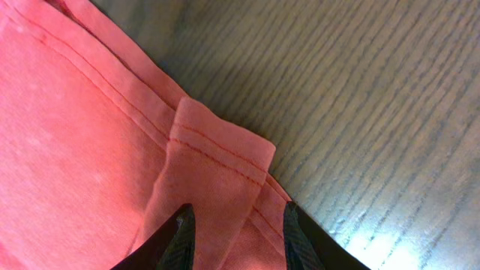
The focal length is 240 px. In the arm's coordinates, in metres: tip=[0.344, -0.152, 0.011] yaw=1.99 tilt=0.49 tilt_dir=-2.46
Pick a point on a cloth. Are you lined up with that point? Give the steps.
Cloth: at (118, 152)
Going straight down, the gripper lands at: (243, 210)
Gap right in the picture ≈ -0.066 m
Gap up in the picture ≈ 0.026 m
Picture right, in the arm's axes = (cos(yaw), sin(yaw)) = (cos(1.99), sin(1.99)) = (-0.407, 0.913)
Picture up, in the arm's axes = (-sin(yaw), cos(yaw)) = (-0.913, -0.407)
Move = gap right * picture right + gap up * picture up = -0.066 * (-0.407, 0.913) + 0.026 * (-0.913, -0.407) = (0.003, -0.071) m
Goal = tip + move = (0.344, -0.152) + (0.003, -0.071) = (0.347, -0.223) m
Distance to move = sqrt(0.003^2 + (-0.071)^2) = 0.071 m
Lined up (within 0.02 m)? 0.071 >= 0.02, so no
